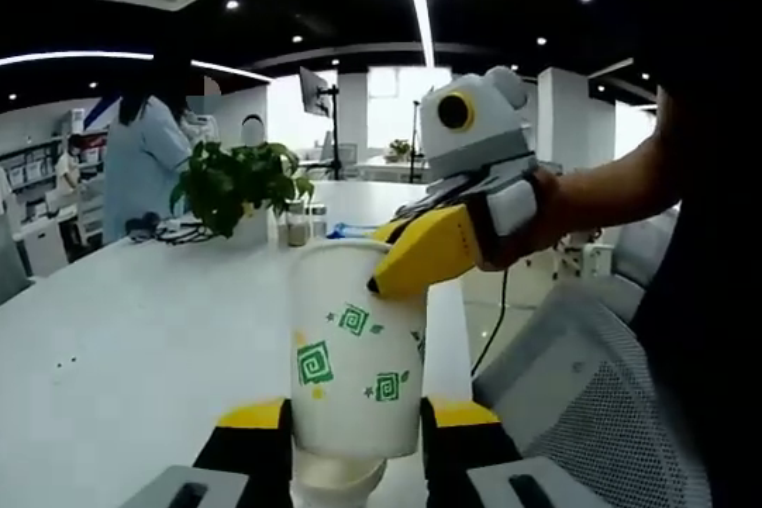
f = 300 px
If the potted plant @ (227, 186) were packed so it is in the same image column as the paper cup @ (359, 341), would that mean pushing it left? No.
Leave the leftmost of the two items and take the other. Which one gets taken, the paper cup or the potted plant? The paper cup.
First claim: the potted plant is closer to the camera than the paper cup. Second claim: the paper cup is closer to the camera than the potted plant. Which should be accepted, the second claim or the first claim? The second claim.
